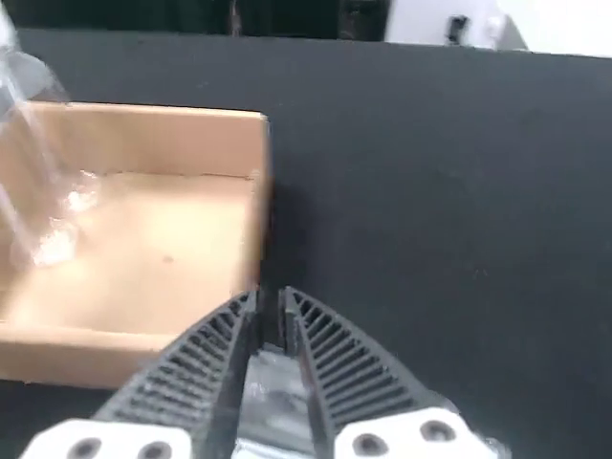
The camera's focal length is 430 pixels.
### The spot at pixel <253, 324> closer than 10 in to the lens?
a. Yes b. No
a.

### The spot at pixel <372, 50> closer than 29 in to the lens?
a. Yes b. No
a.

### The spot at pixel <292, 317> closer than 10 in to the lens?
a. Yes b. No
a.

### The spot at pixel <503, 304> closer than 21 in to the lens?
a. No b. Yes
b.

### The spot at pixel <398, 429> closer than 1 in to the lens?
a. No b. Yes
a.

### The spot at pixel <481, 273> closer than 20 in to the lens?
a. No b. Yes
b.

